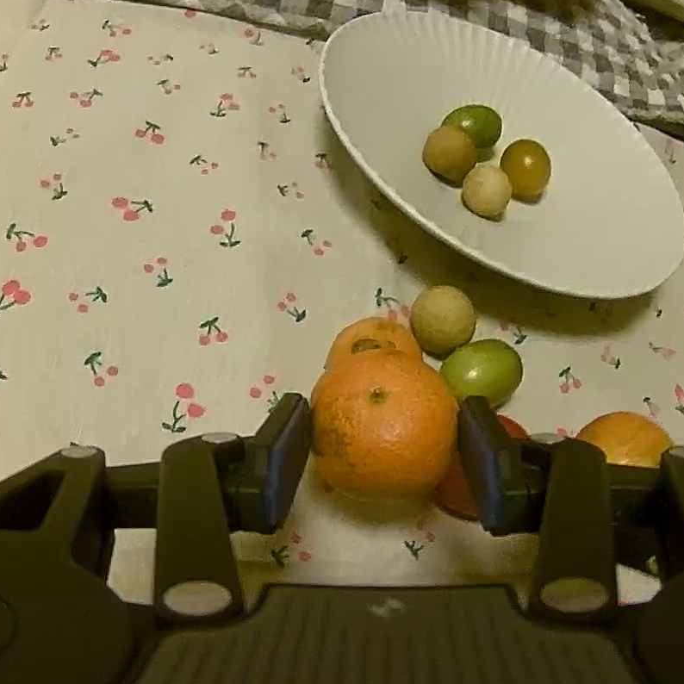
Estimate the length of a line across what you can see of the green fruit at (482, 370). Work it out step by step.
True size ≈ 2.7 cm
Edge pixels: (460, 348), (509, 397)
Size in pixels = √((509 − 460)² + (397 − 348)²) = 69 px
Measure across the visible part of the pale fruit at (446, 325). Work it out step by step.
True size ≈ 2.6 cm
Edge pixels: (425, 290), (459, 346)
Size in pixels = √((459 − 425)² + (346 − 290)²) = 66 px
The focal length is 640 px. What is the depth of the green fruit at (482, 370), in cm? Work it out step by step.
Depth = focal length × true size / size in pixels = 640 × 2.7 / 69 = 25.0 cm
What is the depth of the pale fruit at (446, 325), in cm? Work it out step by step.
Depth = focal length × true size / size in pixels = 640 × 2.6 / 66 = 25.2 cm
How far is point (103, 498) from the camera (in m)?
0.092
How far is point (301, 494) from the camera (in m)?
0.194
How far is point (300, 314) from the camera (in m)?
0.240
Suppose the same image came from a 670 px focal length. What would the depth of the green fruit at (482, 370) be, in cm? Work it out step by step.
Depth = focal length × true size / size in pixels = 670 × 2.7 / 69 = 26.2 cm
